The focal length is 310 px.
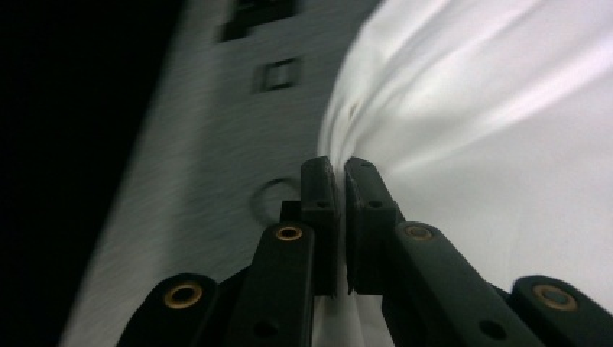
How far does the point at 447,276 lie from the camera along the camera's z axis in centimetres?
5.9

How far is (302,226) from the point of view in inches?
3.02

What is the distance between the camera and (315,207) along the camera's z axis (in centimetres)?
8.0

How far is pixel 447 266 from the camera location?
6.2cm

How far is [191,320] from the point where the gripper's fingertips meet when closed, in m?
0.071

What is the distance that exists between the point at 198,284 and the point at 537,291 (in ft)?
0.206

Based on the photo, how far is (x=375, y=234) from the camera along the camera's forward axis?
0.257 ft

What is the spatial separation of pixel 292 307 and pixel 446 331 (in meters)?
0.025

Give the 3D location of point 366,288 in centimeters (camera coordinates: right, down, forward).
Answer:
(1.6, 3.0, 8.3)

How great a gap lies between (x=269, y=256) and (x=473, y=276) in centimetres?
4.0

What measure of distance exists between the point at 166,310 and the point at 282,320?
0.066 ft

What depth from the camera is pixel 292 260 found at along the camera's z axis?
0.065 metres

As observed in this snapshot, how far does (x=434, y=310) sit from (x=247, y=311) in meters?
0.032

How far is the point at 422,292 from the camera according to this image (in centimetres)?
5.7

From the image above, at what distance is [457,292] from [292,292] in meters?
0.029

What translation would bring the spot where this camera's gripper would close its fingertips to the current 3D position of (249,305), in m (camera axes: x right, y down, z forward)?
(-0.020, 0.020, -0.058)

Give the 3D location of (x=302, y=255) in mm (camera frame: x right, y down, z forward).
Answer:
(-1, 17, 67)

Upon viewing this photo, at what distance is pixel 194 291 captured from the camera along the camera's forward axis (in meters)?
0.059

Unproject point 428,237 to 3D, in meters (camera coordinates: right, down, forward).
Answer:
(0.028, 0.015, 0.072)

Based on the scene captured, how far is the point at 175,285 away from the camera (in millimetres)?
58
